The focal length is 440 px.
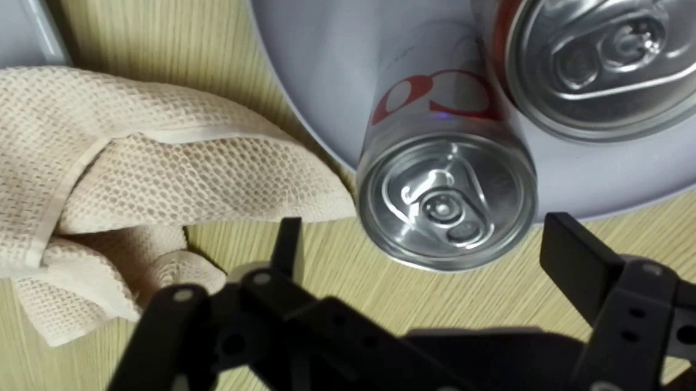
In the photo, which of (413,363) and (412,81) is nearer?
(413,363)

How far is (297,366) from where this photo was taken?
0.097 meters

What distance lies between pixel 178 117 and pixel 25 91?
78mm

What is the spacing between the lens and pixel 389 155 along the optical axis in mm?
129

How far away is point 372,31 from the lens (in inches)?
8.22

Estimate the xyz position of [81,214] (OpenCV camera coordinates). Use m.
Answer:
(-0.151, 0.010, 0.250)

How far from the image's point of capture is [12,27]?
0.747 feet

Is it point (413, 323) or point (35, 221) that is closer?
point (35, 221)

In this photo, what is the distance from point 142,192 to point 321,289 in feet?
0.480

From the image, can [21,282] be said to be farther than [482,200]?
Yes

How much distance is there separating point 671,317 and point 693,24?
65mm

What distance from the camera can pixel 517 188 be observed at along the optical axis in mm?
130

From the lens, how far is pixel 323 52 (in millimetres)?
214

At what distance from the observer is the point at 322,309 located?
9.4 centimetres

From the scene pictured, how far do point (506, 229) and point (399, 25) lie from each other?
0.116 metres

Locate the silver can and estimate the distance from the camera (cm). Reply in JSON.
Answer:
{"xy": [445, 157], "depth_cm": 12.7}

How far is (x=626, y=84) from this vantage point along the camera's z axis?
0.358 feet

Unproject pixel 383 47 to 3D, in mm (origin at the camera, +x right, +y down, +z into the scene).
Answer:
(17, -71, 213)
